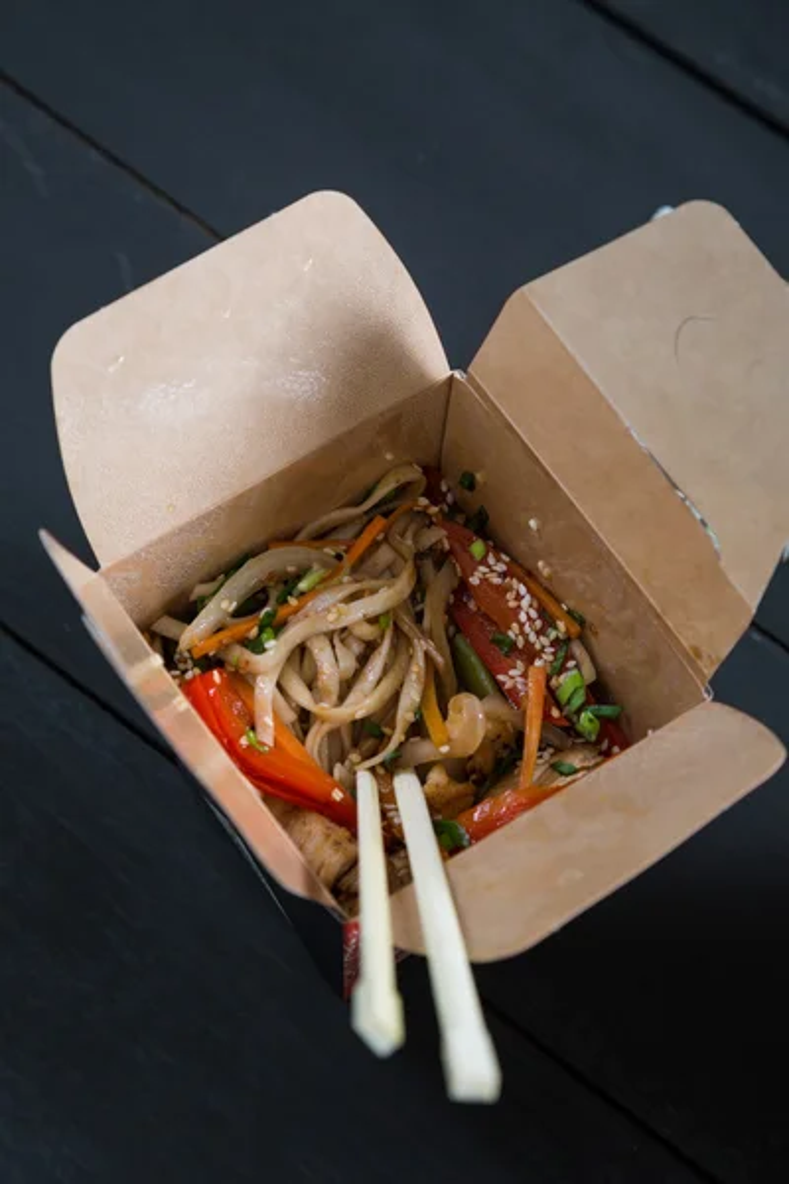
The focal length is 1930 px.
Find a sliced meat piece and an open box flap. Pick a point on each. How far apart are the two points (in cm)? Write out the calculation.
Sliced meat piece: at (318, 841), depth ≈ 48.1 cm
Open box flap: at (233, 368), depth ≈ 49.1 cm
Difference in the image plane ≈ 12.1 cm
Depth difference = 49.1 − 48.1 = 1.0 cm
Distance = √(difference in the image plane² + depth difference²) = √(12.1² + 1.0²) = 12.1 cm
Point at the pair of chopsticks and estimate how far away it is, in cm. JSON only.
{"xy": [438, 946], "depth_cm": 39.8}
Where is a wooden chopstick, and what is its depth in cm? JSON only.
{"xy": [446, 958], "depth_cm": 39.4}
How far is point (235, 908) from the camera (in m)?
0.596
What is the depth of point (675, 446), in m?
0.462
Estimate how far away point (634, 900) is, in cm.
59.7
